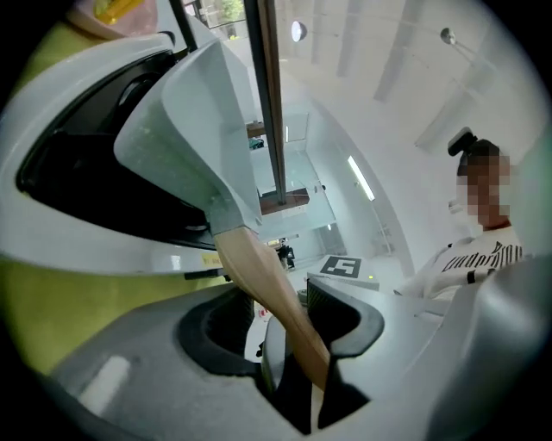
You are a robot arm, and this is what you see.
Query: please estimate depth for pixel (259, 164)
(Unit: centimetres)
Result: 403.4 centimetres.
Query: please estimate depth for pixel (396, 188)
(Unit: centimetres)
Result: 128.0 centimetres.
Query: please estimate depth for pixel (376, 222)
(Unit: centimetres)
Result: 289.4 centimetres.
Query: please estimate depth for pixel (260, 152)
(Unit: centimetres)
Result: 415.5 centimetres.
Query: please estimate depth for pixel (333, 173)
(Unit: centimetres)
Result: 360.5 centimetres.
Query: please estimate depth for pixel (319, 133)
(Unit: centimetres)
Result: 337.2 centimetres.
